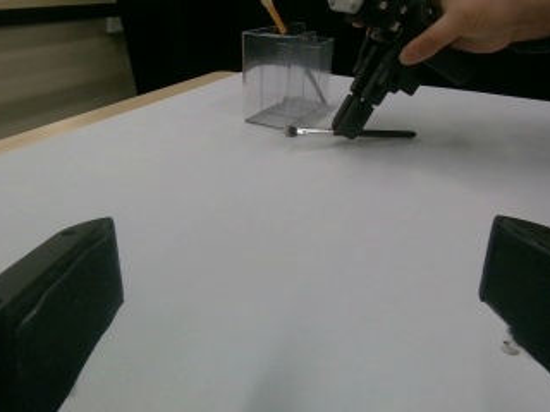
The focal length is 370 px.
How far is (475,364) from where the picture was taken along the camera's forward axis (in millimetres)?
182

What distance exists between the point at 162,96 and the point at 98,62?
1.29 m

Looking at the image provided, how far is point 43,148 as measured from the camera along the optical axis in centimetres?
37.6

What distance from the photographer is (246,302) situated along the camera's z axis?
0.688 ft

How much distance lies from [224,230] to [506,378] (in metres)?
0.18

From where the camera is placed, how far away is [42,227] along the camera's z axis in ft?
0.86

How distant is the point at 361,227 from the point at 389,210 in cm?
3.7

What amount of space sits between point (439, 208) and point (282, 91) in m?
0.21

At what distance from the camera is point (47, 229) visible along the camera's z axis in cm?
26.1

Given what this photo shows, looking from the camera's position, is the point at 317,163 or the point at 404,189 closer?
the point at 404,189

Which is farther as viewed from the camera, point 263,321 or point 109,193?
point 109,193

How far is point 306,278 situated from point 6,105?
1.58 meters

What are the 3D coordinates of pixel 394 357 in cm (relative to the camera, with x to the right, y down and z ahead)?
(5.8, 7.4, 18.3)

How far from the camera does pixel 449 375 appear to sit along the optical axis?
0.579 feet

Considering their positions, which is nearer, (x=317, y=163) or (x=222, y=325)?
(x=222, y=325)

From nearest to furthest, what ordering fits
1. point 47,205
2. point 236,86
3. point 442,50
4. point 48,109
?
1. point 47,205
2. point 442,50
3. point 236,86
4. point 48,109

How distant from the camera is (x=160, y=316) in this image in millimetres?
198

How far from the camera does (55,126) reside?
1.585 ft

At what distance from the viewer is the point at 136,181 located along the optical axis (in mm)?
324

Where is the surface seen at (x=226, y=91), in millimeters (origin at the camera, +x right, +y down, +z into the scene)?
(-74, -171, 556)

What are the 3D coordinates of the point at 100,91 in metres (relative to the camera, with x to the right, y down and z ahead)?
(-0.805, -0.527, 1.689)

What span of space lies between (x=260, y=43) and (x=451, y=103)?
0.996 ft

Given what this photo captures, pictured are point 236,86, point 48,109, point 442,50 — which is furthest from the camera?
point 48,109
